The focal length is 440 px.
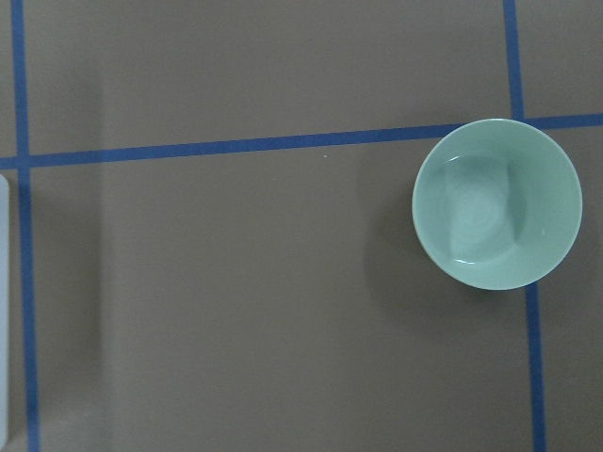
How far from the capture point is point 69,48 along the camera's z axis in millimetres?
344

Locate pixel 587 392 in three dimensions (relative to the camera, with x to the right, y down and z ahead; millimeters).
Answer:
(217, 125, 331)

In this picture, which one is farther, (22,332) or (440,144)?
(22,332)

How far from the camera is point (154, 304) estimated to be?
1.109 feet

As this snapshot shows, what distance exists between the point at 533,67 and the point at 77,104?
0.356 m

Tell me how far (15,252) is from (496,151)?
37.4 cm

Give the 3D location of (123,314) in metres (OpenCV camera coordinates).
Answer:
(-0.137, 0.066, 0.338)

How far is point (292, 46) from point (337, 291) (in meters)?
0.193

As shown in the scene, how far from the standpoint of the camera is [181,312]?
1.108 ft

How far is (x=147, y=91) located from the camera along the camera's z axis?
34.2cm

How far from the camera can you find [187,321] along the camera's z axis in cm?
33.7

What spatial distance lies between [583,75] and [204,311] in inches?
13.56

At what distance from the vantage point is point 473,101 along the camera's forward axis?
338mm

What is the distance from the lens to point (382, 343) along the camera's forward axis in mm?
335

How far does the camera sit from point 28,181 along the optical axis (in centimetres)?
34.2

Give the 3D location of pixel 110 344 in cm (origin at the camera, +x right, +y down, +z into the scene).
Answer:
(-14.7, 8.9, 33.8)

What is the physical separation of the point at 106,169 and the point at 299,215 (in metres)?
0.154

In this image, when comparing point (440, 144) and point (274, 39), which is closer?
point (440, 144)

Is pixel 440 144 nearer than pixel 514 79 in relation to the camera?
Yes

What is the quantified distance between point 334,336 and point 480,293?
11.7cm

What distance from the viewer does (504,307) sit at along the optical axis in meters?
0.334
